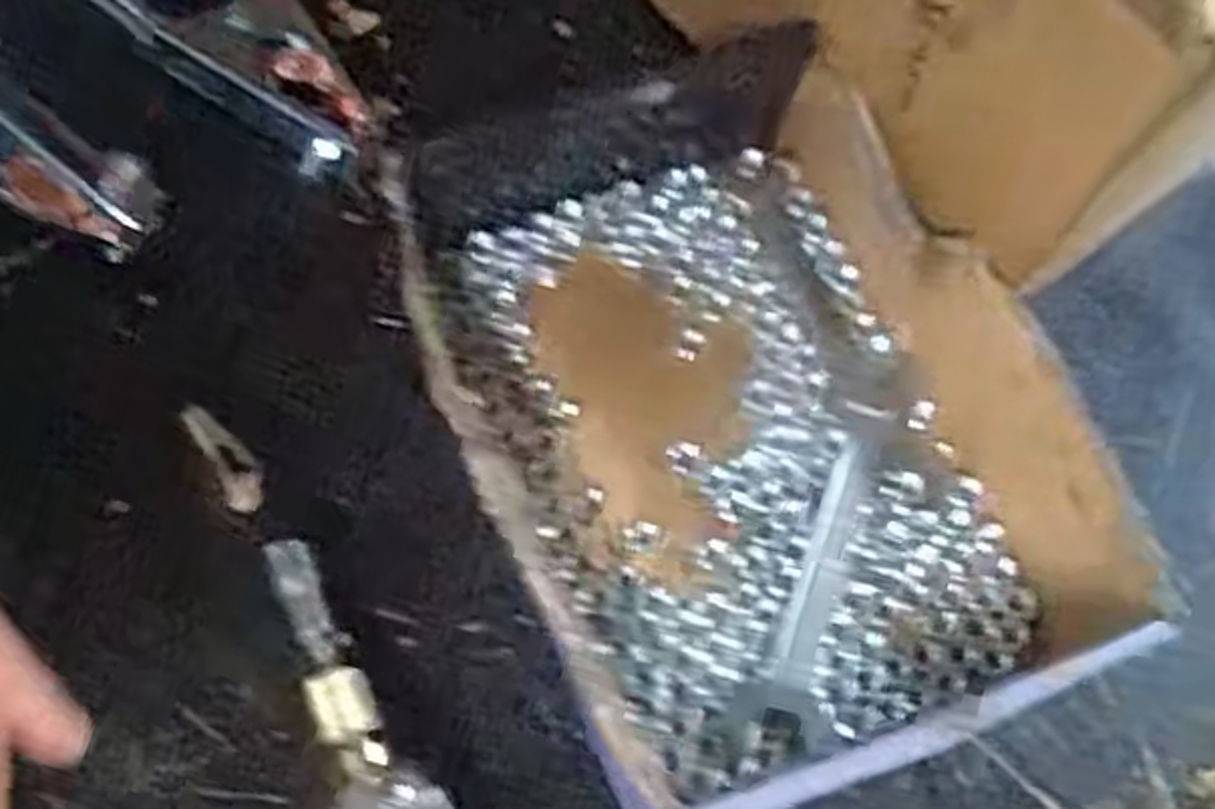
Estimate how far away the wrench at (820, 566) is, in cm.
44.6
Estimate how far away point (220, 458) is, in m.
0.459
